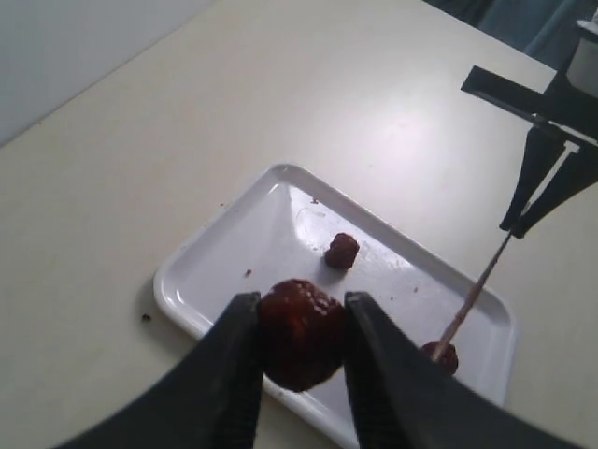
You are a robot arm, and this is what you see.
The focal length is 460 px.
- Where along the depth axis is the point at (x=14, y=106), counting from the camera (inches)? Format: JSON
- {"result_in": 13.8}
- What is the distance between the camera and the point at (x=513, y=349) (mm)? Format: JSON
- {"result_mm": 386}
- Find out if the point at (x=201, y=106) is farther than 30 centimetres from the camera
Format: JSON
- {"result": true}
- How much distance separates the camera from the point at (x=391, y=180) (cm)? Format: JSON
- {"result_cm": 48.8}
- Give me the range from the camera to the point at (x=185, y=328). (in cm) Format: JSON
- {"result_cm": 31.0}
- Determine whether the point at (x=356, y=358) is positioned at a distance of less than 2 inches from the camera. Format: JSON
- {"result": false}
